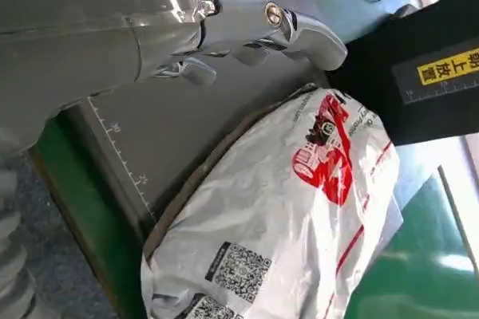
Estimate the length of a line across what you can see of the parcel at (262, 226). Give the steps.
True span: about 16.8 cm
Opposite edges: (201, 183), (352, 291)
Span in the image = sqrt((352 - 201)^2 + (291 - 183)^2) = 186 px
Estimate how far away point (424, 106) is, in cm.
38.7
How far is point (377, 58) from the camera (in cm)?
40.4
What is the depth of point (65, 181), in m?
0.28
